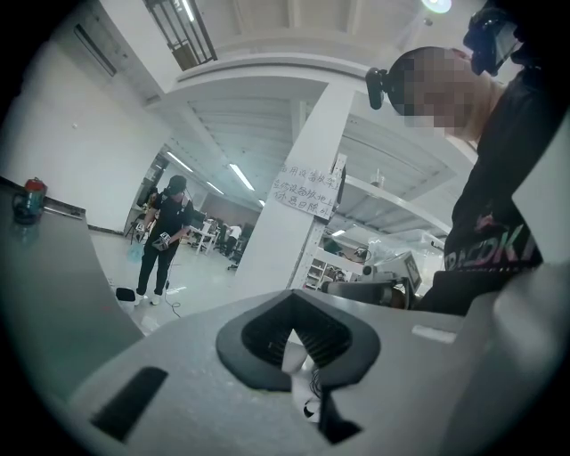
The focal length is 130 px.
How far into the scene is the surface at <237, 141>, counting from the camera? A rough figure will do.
approximately 2.3 meters
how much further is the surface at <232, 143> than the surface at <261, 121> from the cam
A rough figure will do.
approximately 0.8 meters
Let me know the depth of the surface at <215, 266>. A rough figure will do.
approximately 3.5 meters
